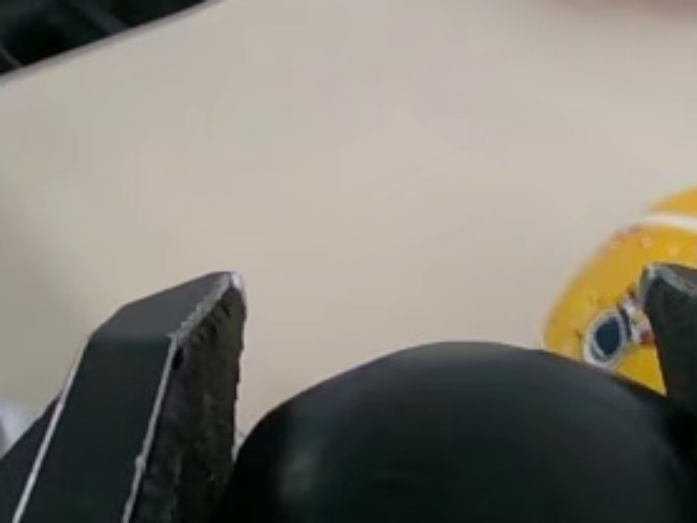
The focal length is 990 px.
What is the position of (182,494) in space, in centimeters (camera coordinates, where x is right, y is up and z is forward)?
(-1.2, -1.7, 7.4)

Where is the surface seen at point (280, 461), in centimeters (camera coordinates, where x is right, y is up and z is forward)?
(-0.6, -1.6, 7.9)

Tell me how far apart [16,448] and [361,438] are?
2.6 centimetres

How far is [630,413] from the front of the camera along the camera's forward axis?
0.263 ft

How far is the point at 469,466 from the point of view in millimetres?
73

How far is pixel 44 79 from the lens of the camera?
74.6 centimetres

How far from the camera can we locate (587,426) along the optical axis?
3.03 inches

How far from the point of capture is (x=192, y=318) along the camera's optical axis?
81 mm

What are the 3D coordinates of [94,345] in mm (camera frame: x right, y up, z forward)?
(-20, -6, 76)

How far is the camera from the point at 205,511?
8.0cm

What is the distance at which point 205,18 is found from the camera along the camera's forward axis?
78.7 cm

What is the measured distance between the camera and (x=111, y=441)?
0.217 feet

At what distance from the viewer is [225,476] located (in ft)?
0.281
